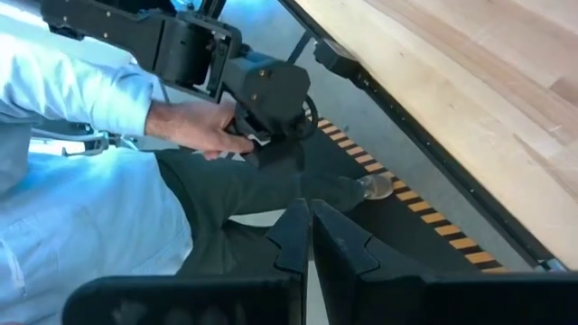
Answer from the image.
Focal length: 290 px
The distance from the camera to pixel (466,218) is 1010 millimetres.
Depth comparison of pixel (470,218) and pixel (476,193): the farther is pixel (470,218).
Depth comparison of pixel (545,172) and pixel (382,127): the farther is pixel (382,127).
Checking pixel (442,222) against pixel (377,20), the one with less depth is pixel (377,20).
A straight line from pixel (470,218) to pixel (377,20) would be 886 millimetres long.
